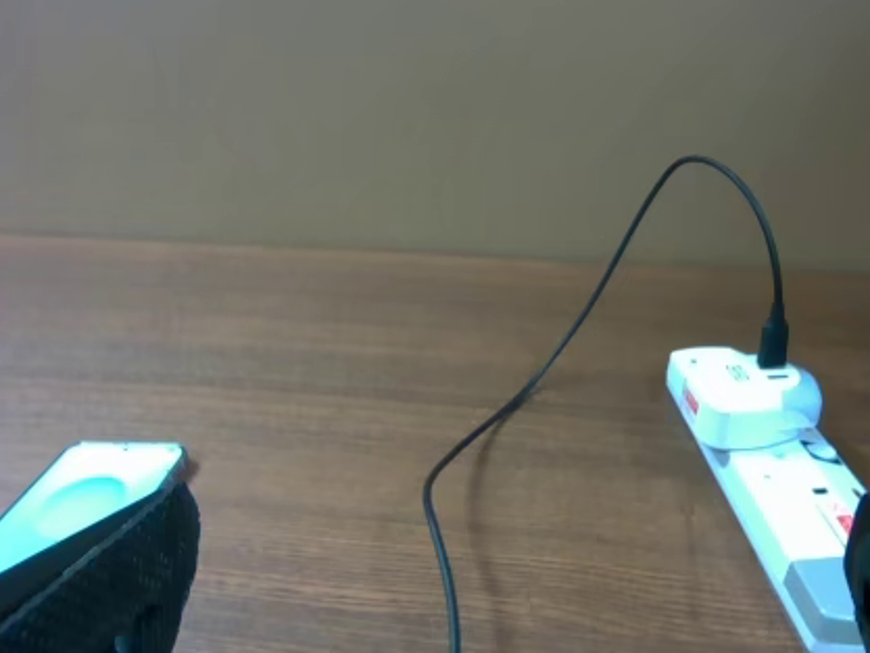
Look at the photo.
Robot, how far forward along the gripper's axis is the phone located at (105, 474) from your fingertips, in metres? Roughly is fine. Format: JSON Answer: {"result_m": 0.21}
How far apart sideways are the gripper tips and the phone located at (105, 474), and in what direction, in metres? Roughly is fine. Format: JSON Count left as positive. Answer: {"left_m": 0.22}
